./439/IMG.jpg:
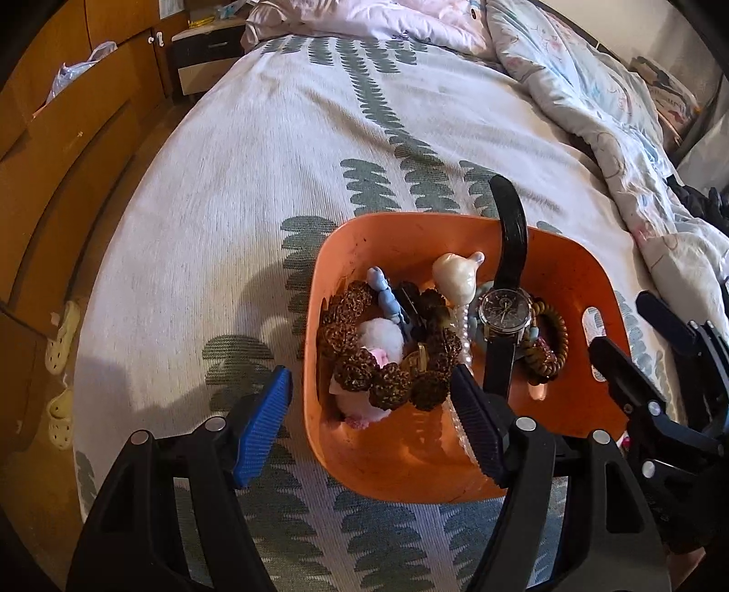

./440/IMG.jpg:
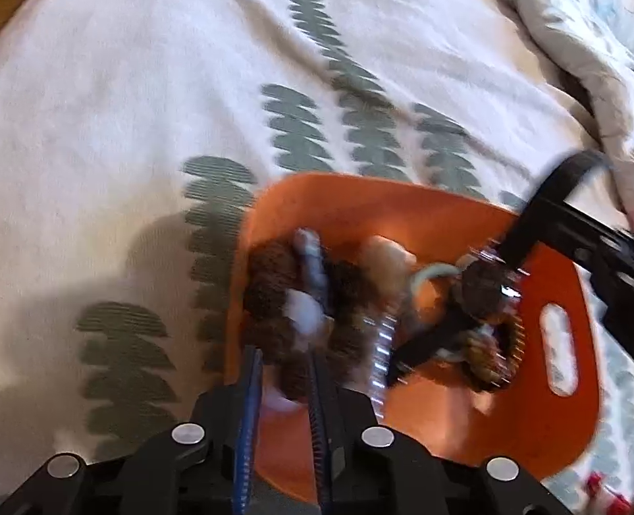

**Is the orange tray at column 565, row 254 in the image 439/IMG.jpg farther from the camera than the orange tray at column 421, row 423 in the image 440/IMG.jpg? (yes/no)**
no

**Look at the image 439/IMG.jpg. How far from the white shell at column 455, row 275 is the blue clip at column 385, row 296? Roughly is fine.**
~2 inches

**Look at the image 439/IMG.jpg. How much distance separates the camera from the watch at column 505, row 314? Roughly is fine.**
~7 inches

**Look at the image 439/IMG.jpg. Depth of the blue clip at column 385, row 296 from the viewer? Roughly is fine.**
~7 inches

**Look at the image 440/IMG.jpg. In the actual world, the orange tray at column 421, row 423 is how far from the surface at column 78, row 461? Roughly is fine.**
~8 inches

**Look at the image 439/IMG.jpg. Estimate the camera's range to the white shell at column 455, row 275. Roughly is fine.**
~6 inches

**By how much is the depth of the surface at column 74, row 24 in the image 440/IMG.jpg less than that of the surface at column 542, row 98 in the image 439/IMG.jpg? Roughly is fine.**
7 inches

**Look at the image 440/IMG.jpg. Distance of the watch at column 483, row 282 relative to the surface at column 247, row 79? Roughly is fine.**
~9 inches

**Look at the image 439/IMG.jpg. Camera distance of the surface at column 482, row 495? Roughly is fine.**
~4 inches

